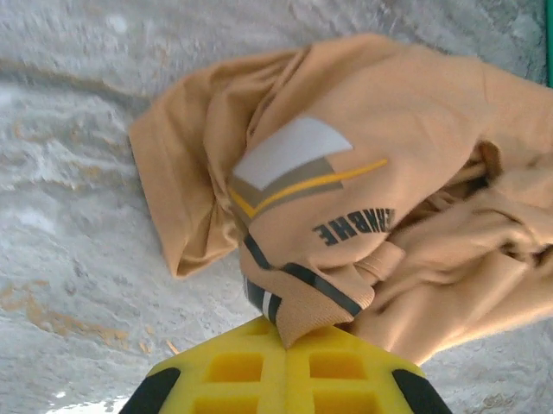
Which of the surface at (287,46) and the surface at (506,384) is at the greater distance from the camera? surface at (506,384)
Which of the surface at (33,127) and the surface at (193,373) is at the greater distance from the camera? surface at (33,127)
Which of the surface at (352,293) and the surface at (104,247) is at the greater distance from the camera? surface at (104,247)
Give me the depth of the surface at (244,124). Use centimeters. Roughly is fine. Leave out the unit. 20
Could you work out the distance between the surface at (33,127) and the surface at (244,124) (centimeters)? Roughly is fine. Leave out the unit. 11
